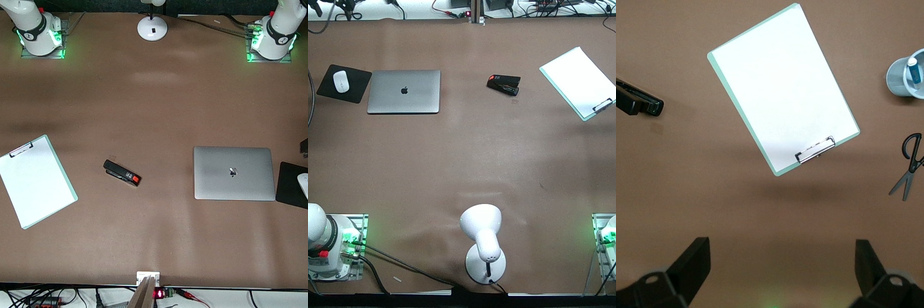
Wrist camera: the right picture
What's the remaining forward stroke to the blue marker at (x=914, y=70), in millimetres?

310 mm.

Is the blue marker at (x=914, y=70) further left than the gripper is? Write 1 for yes and 0 for no.

0

